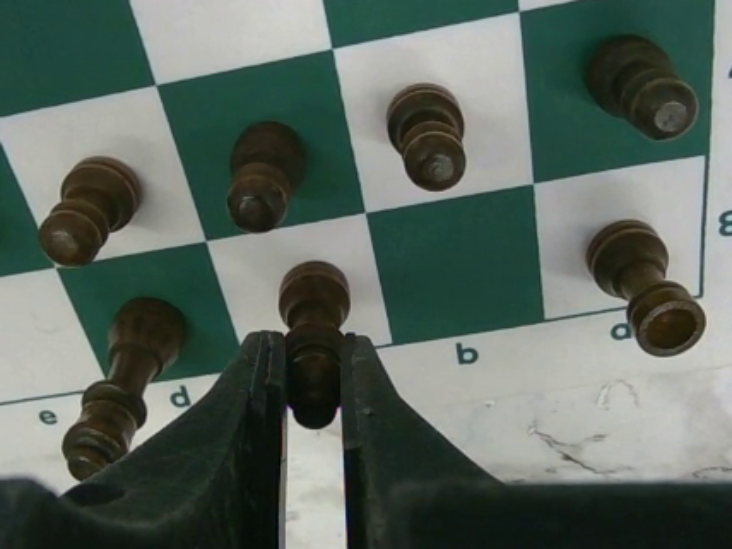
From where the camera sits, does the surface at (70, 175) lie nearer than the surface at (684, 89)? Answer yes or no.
No
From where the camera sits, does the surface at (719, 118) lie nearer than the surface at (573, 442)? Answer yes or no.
Yes
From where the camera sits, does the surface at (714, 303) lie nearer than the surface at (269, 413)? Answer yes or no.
No
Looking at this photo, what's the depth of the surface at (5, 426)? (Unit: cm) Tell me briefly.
19.8 centimeters from the camera.
